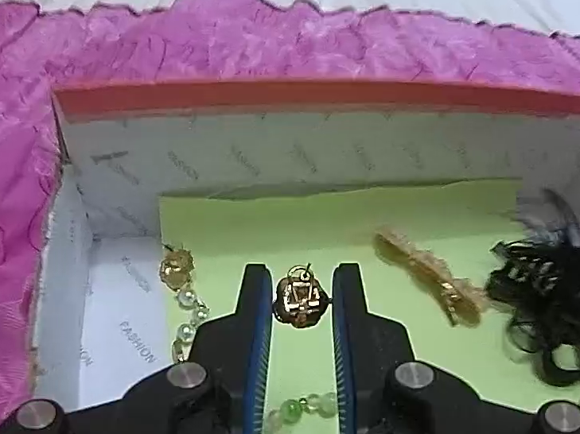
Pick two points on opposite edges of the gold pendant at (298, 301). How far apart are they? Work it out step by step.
Physical size ≈ 1.5 cm
Edge pixels: (283, 277), (314, 327)
Size in pixels = √((314 - 283)² + (327 - 277)²) = 59 px
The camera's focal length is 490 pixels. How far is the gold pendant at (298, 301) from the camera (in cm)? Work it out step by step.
Depth = focal length · physical size / size in pixels = 490 · 1.5 / 59 = 12.5 cm
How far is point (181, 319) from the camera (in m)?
0.192
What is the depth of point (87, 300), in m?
0.192
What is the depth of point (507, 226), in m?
0.252
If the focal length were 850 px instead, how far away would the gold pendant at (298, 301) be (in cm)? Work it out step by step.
Depth = focal length · physical size / size in pixels = 850 · 1.5 / 59 = 21.6 cm
